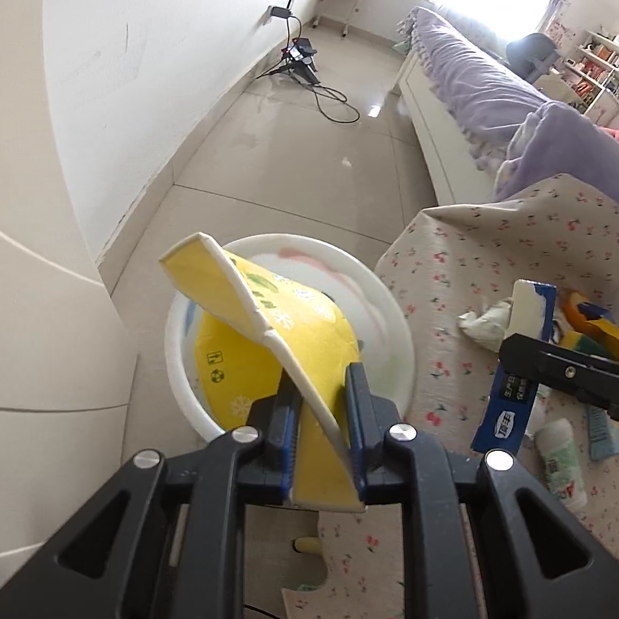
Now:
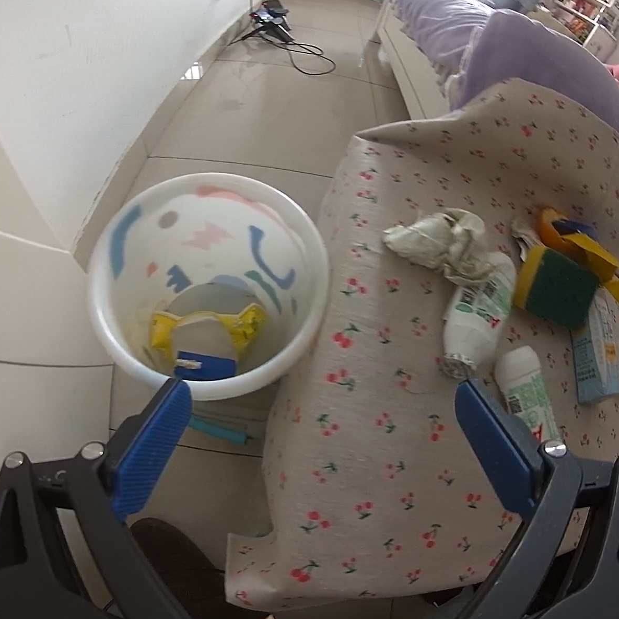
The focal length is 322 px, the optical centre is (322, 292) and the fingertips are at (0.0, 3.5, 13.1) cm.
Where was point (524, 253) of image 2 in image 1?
[557, 335]
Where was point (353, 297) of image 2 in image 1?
[440, 379]
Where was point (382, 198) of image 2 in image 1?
[453, 282]
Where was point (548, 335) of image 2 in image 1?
[571, 405]
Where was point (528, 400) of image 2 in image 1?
[564, 462]
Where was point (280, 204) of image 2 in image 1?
[361, 277]
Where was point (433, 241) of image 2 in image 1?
[502, 330]
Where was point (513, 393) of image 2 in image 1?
[553, 456]
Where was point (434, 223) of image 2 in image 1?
[502, 313]
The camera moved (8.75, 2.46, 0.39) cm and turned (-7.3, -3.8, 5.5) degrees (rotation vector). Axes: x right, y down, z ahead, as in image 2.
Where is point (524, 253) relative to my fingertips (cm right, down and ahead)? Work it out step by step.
In image 1: (557, 335)
Lens distortion: too large to triangulate
Estimated depth ≈ 27.6 cm
Right of the camera ≈ 20.3 cm
Down from the camera ≈ -4.0 cm
Offset = (right, down, depth) − fingertips = (20.3, -4.0, 27.6) − (0.0, 3.5, 13.1) = (20.3, -7.5, 14.5) cm
Would the fingertips close on that exact spot? no
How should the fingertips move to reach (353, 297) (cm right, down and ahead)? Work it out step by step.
In image 1: (440, 379)
Lens distortion: too large to triangulate
Estimated depth ≈ 22.2 cm
Right of the camera = (x − centre x) × depth ÷ focal length = (353 − 322) × 22.2 ÷ 322 = 2.1 cm
Down from the camera = (y − centre y) × depth ÷ focal length = (297 − 292) × 22.2 ÷ 322 = 0.3 cm
Offset = (right, down, depth) − fingertips = (2.1, 0.3, 22.2) − (0.0, 3.5, 13.1) = (2.1, -3.2, 9.1) cm
Would the fingertips close on that exact spot? no
